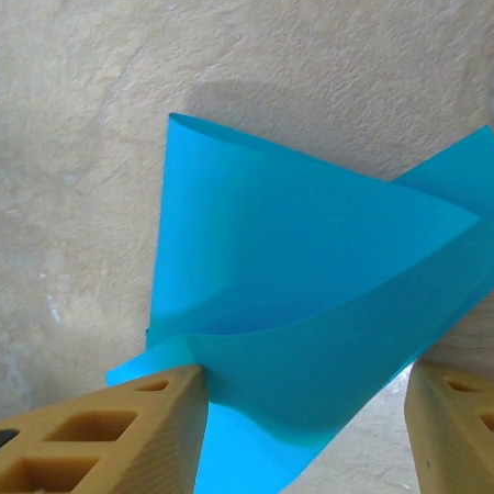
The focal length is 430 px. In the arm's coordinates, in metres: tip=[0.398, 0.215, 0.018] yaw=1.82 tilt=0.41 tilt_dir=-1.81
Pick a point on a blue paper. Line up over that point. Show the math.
Blue paper: at (311, 274)
Going straight down, the gripper lands at: (310, 383)
Gap right in the image ≈ -0.001 m
Gap up in the image ≈ 0.025 m
Image right, in the arm's axes = (cos(yaw), sin(yaw)) = (cos(1.82), sin(1.82)) = (-0.247, 0.969)
Image up, in the arm's axes = (-sin(yaw), cos(yaw)) = (-0.969, -0.247)
Move = gap right · image right + gap up · image up = -0.001 · (-0.247, 0.969) + 0.025 · (-0.969, -0.247) = (-0.024, -0.007) m
Goal = tip + move = (0.398, 0.215) + (-0.024, -0.007) = (0.374, 0.208) m
Length of the move = √((-0.024)² + (-0.007)²) = 0.025 m
Lined up before moving (within 0.02 m)? 0.025 ≥ 0.02, so no
